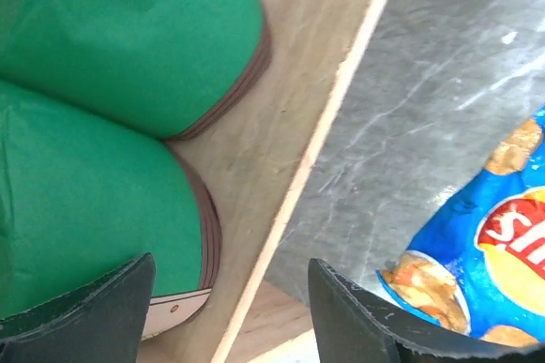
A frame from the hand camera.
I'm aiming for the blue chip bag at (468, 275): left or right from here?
It's right for the blue chip bag at (468, 275).
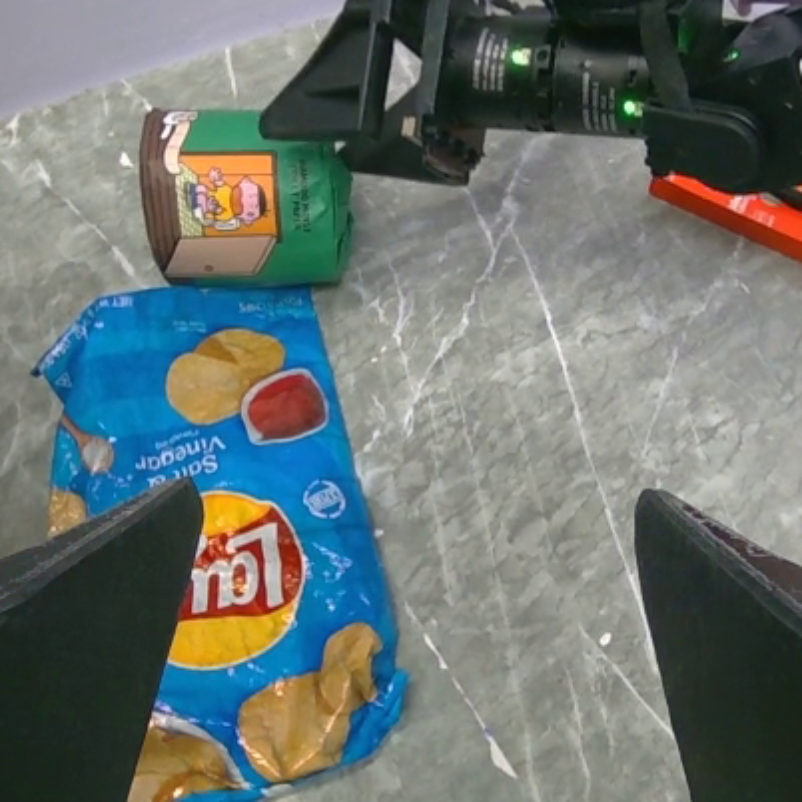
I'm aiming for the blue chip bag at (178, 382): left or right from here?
It's left for the blue chip bag at (178, 382).
